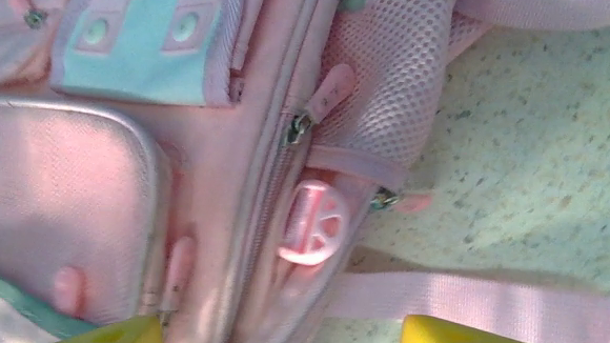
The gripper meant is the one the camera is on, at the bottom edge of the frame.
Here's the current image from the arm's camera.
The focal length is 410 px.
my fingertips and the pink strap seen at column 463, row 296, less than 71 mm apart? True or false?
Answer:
False
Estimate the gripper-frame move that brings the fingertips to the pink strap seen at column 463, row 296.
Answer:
Right 86 mm, then down 59 mm, then forward 80 mm
